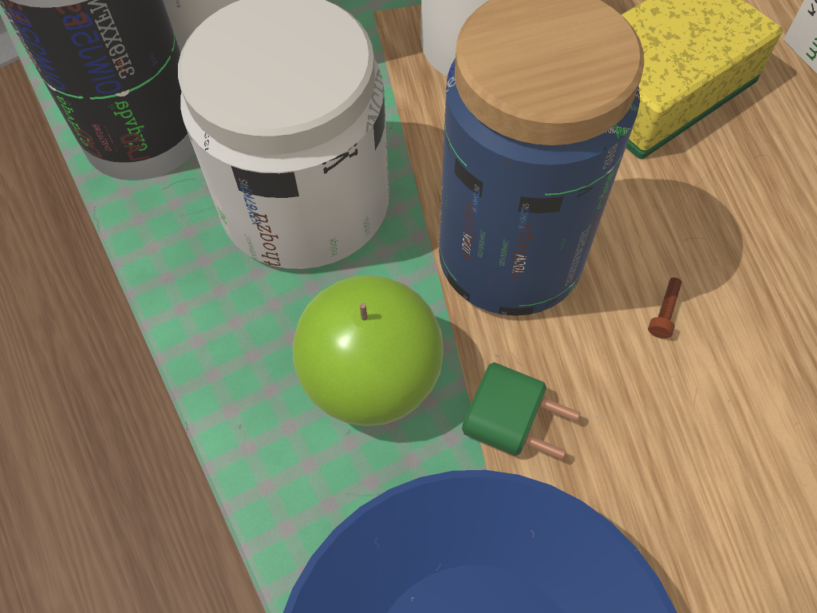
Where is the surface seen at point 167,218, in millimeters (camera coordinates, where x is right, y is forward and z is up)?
(-125, 414, 46)

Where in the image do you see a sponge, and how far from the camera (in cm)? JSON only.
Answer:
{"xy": [694, 62], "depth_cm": 41.0}

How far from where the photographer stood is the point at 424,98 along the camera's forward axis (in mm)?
452

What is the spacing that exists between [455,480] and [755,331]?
167 mm

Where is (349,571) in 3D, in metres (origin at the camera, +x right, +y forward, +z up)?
(-0.023, 0.312, -0.104)

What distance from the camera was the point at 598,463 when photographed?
0.349m

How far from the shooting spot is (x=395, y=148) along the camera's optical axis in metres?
0.435

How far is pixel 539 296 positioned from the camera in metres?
0.364

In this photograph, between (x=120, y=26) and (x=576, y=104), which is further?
(x=120, y=26)

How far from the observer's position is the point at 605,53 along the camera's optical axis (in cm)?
27.7

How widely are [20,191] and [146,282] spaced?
914 millimetres

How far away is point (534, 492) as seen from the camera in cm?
32.0

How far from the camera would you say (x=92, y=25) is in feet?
1.109

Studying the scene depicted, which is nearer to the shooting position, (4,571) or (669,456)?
(669,456)

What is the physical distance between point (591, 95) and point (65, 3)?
21.6cm

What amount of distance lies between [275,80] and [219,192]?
0.202 ft

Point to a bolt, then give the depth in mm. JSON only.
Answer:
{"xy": [666, 310], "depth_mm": 376}

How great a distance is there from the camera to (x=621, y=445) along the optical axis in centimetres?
35.3

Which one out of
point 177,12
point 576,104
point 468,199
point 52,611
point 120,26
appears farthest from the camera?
point 52,611
